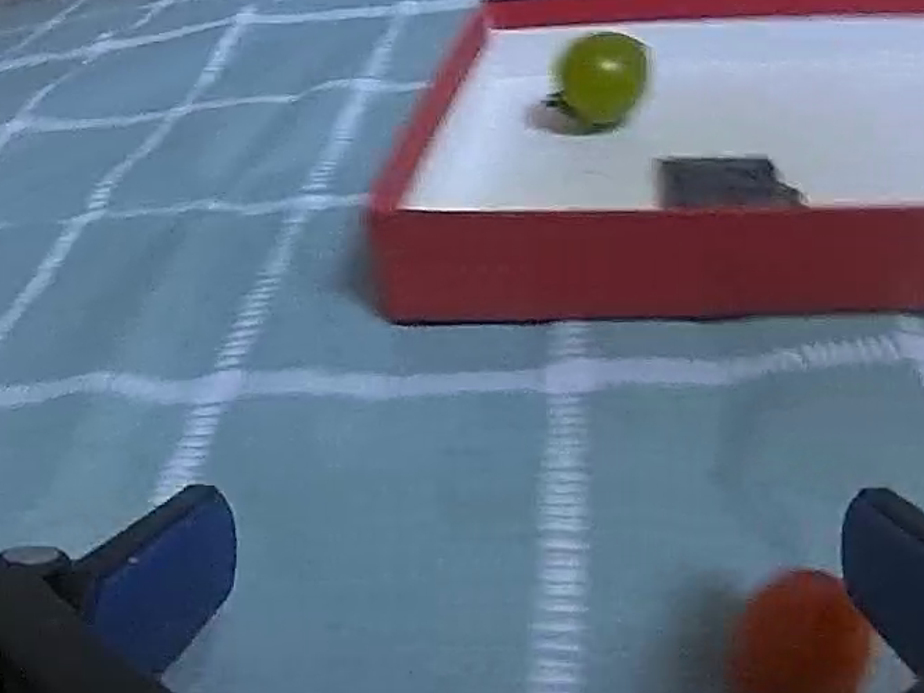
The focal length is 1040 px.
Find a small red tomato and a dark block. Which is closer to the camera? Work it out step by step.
Small red tomato: at (798, 648), depth ≈ 14.8 cm
Dark block: at (729, 180), depth ≈ 25.1 cm
Depths: 14.8 < 25.1
Answer: small red tomato
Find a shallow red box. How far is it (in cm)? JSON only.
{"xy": [902, 249], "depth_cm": 23.9}
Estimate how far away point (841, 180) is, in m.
0.314
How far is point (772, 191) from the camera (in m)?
0.247
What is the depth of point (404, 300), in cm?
26.6
